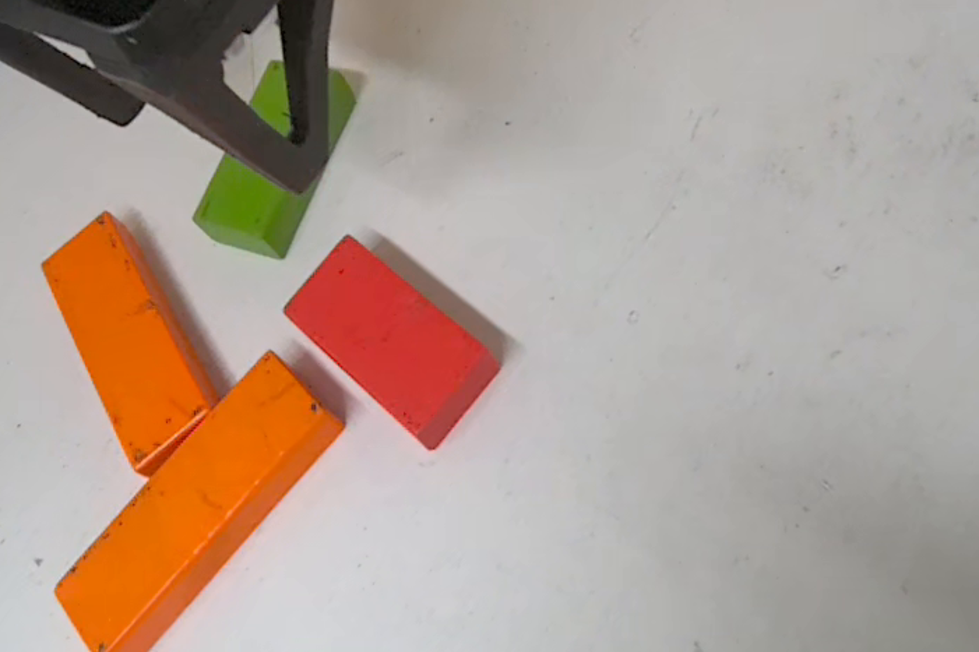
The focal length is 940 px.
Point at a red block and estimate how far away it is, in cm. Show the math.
Pixel: (397, 344)
Opposite edges: (312, 276), (468, 407)
Size in the image = sqrt((468 - 312)**2 + (407 - 276)**2) = 204 px
Physical size ~ 6.1 cm
Depth = focal length * physical size / size in the image = 940 * 6.1 / 204 = 28.1 cm
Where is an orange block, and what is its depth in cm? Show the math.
Pixel: (267, 432)
Opposite edges: (84, 638), (305, 387)
Size in the image = sqrt((305 - 84)**2 + (638 - 387)**2) = 334 px
Physical size ~ 8.8 cm
Depth = focal length * physical size / size in the image = 940 * 8.8 / 334 = 24.8 cm
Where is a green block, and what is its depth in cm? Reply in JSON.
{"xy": [257, 228], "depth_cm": 29.5}
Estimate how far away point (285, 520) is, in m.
0.268
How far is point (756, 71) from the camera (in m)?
0.277
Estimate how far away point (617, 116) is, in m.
0.286
